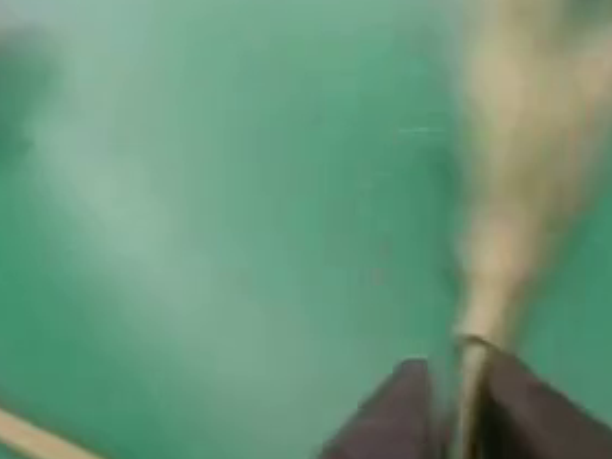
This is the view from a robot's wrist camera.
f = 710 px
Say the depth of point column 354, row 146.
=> I'd say 12.2 cm.
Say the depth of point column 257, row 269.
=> I'd say 11.1 cm.
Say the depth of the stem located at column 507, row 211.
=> I'd say 10.7 cm.
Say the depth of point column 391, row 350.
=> I'd say 9.8 cm.
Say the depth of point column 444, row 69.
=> I'd say 12.9 cm.
